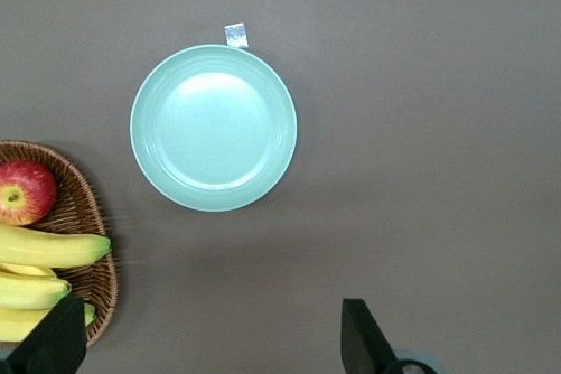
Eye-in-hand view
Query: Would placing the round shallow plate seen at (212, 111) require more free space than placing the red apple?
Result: Yes
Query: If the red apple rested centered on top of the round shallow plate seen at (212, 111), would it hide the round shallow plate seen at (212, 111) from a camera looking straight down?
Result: No
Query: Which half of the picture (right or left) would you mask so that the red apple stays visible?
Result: Right
